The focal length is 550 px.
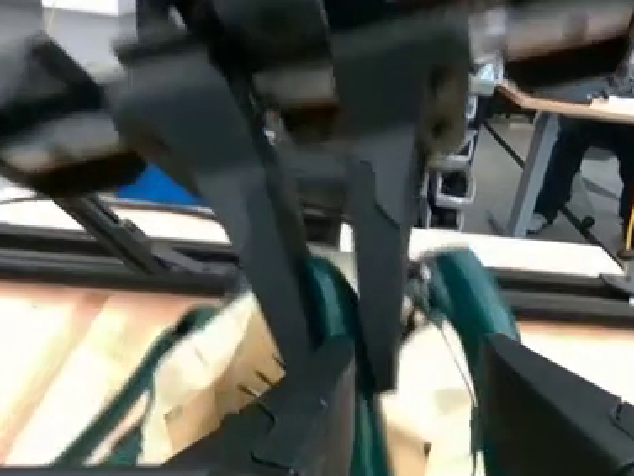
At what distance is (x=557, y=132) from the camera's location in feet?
7.19

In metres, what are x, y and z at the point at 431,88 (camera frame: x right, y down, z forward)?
(0.026, -0.034, 0.123)

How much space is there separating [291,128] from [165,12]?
42 mm

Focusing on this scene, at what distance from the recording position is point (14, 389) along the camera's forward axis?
39.0 centimetres

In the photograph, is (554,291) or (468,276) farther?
(554,291)

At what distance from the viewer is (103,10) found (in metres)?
4.84

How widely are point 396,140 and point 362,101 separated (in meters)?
0.01

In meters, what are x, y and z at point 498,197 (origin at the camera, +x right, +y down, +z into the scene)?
(0.986, -0.218, 2.884)

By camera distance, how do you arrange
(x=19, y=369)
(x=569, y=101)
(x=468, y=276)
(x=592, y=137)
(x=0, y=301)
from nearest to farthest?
(x=468, y=276) → (x=19, y=369) → (x=0, y=301) → (x=569, y=101) → (x=592, y=137)

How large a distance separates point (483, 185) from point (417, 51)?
10.013 feet

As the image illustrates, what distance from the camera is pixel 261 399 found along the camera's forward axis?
74mm

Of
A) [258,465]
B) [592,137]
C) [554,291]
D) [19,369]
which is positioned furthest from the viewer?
[592,137]

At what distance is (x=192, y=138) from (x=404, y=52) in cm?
5.1

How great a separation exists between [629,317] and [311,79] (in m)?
0.50

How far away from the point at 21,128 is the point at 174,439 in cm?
11.4

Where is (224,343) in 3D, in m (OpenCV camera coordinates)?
(-0.041, 0.048, 0.246)

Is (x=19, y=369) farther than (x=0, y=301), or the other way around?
(x=0, y=301)

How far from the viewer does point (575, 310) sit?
1.683ft

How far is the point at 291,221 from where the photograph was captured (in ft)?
0.43

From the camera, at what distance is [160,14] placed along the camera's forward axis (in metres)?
0.14

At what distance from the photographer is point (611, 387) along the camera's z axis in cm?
44.0

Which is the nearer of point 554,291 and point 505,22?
point 505,22

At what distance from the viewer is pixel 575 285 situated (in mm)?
554
